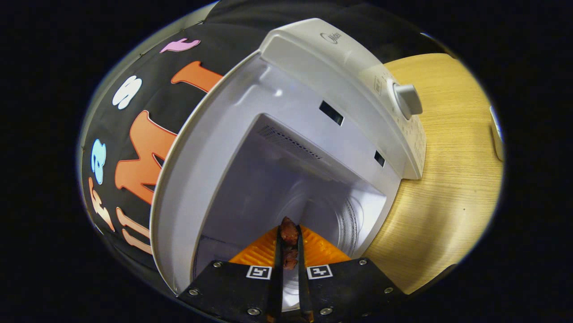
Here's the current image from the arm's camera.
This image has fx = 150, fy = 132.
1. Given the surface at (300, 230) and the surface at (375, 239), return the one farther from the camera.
The surface at (375, 239)
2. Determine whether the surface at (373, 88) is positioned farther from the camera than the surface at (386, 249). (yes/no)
No
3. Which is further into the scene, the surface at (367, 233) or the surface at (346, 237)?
The surface at (346, 237)
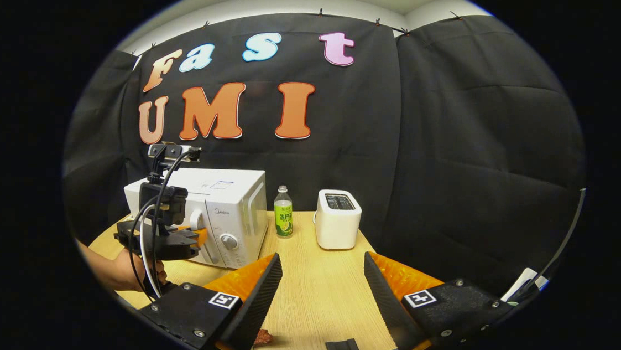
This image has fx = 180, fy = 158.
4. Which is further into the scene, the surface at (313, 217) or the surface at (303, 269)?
The surface at (313, 217)
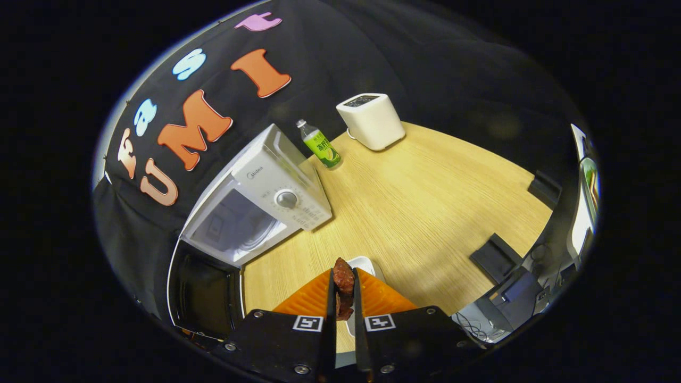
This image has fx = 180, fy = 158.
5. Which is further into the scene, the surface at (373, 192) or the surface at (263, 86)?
The surface at (263, 86)
